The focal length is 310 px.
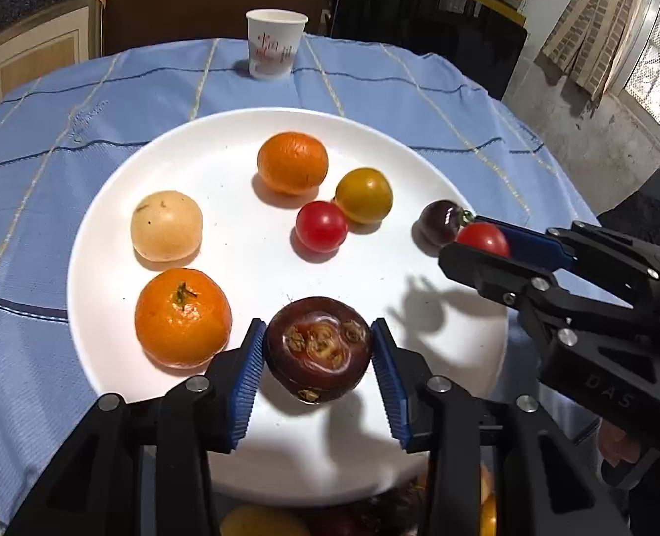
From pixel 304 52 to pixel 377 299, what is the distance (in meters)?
0.394

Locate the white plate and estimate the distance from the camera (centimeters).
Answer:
[94,242], 12.8 centimeters

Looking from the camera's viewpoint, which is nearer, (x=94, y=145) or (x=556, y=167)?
(x=94, y=145)

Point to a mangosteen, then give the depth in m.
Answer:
(319, 349), 0.103 m

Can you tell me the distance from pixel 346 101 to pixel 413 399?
0.332m

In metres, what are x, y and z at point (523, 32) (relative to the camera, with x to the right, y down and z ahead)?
(0.977, -1.131, 0.922)

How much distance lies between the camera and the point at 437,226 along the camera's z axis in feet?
0.629

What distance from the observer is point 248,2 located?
738 millimetres

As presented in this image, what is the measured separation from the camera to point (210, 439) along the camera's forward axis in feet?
0.206

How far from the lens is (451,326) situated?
17.7 centimetres

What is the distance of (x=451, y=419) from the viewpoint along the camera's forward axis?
0.212 feet

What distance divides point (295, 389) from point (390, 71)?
1.550 feet

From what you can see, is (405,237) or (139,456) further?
(405,237)

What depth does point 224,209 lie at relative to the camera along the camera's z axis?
0.618 ft

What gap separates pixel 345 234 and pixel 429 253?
68 mm

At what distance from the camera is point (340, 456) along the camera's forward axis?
0.392 ft

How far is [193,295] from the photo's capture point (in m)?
0.115

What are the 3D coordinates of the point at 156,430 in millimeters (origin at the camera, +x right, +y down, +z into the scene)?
(-44, 43, 61)

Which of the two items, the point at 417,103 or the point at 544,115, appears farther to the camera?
the point at 544,115
